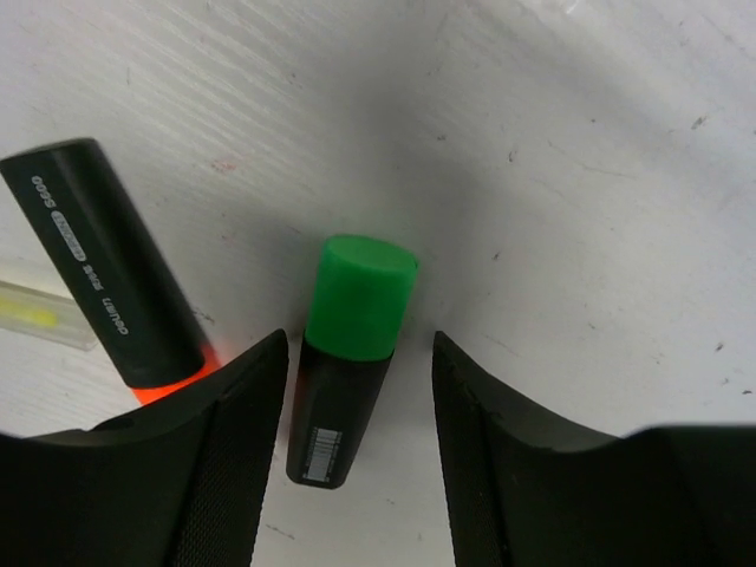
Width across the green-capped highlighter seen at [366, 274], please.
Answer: 26 mm
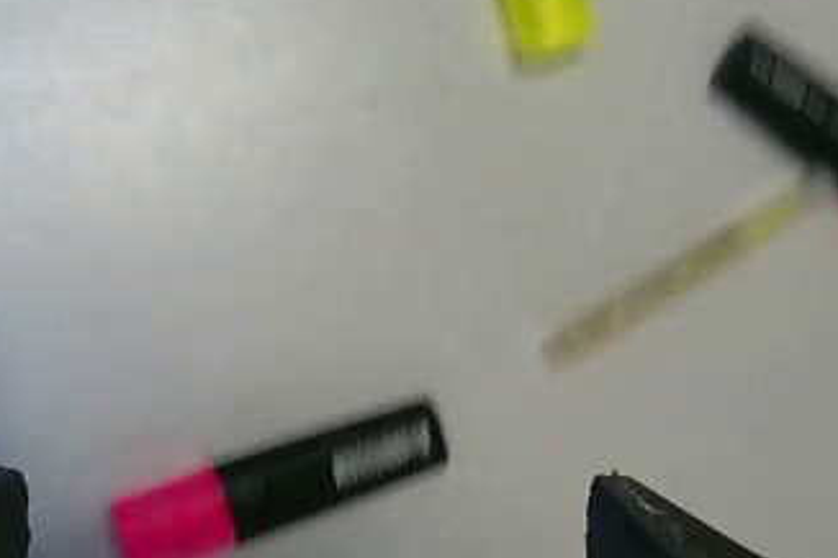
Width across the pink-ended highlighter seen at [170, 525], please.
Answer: 23 mm
